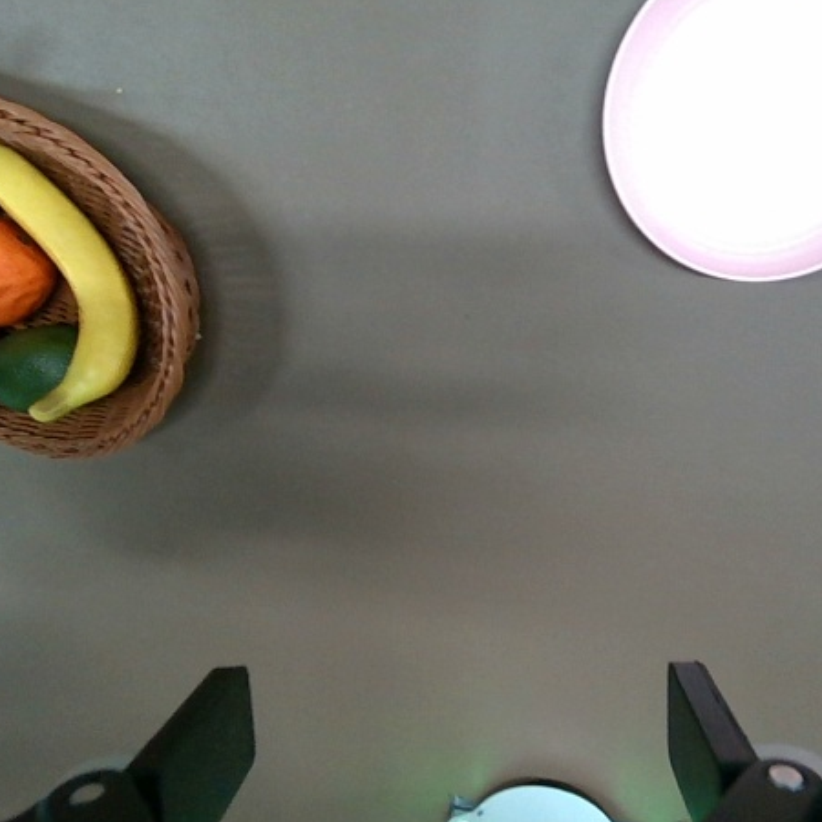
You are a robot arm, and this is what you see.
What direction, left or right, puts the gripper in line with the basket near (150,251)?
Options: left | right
left
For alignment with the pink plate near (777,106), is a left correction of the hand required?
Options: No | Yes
No
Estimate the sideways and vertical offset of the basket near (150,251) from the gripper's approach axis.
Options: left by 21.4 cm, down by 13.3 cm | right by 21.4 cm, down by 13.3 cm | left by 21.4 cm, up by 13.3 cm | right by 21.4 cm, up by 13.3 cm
left by 21.4 cm, up by 13.3 cm
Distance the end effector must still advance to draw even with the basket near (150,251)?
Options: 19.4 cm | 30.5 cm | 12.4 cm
30.5 cm
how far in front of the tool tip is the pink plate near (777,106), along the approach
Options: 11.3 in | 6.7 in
11.3 in
